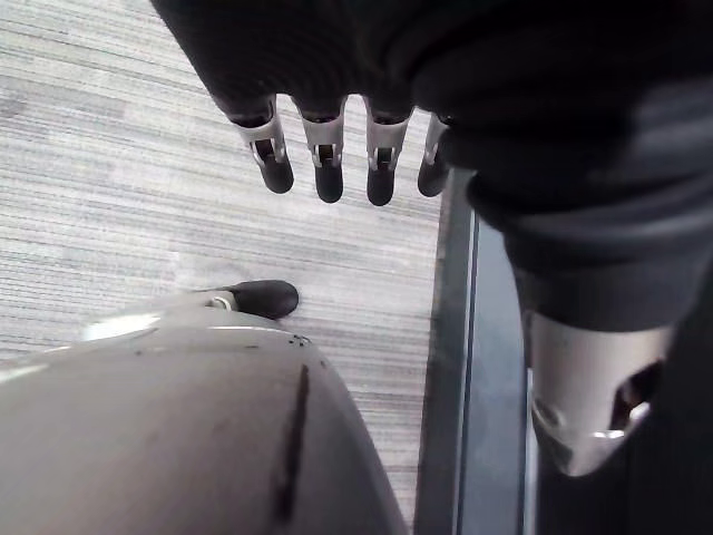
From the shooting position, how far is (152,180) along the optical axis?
0.527 metres

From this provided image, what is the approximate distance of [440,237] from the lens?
0.642 metres

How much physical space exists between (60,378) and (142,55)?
2.050 ft

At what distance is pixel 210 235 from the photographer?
539mm

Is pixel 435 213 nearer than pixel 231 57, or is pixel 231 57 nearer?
pixel 231 57

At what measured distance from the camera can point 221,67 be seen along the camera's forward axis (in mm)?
82

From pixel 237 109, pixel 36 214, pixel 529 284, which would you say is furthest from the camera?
pixel 36 214

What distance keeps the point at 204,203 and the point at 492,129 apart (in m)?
0.568

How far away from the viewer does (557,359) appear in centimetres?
7.5

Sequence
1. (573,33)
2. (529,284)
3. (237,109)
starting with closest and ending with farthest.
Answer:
1. (573,33)
2. (529,284)
3. (237,109)

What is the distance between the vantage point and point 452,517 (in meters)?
0.535

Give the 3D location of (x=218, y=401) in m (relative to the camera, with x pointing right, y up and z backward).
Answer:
(-0.050, -0.042, -0.114)

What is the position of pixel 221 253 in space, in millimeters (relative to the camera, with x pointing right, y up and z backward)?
(-232, 38, -541)

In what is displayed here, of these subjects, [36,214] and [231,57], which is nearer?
[231,57]

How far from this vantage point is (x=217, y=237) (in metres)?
0.542

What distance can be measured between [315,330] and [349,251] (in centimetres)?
14.8

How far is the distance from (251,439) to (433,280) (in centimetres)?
55.6

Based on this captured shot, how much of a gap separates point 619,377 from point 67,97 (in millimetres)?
729

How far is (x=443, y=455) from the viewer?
0.575 meters

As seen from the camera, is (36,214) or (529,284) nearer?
(529,284)

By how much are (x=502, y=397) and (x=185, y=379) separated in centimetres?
53.6

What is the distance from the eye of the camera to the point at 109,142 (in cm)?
51.7

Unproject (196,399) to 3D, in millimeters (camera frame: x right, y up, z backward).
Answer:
(-57, -41, -114)
